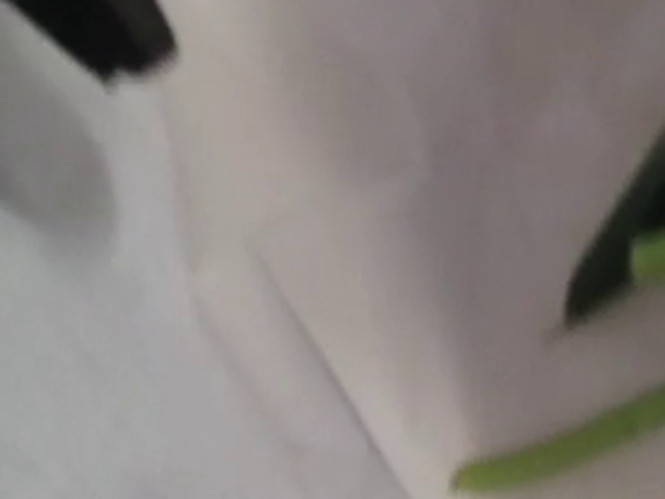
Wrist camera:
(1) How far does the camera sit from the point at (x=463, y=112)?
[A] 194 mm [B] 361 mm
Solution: [A]
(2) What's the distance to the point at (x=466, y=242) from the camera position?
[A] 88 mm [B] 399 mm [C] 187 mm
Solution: [C]
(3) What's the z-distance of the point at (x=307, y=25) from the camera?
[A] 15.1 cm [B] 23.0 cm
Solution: [B]
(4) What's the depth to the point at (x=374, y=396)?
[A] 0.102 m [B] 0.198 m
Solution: [B]
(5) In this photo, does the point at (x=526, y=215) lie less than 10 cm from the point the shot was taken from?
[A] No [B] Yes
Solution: [A]
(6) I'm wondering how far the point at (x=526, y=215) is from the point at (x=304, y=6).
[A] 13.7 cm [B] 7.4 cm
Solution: [B]
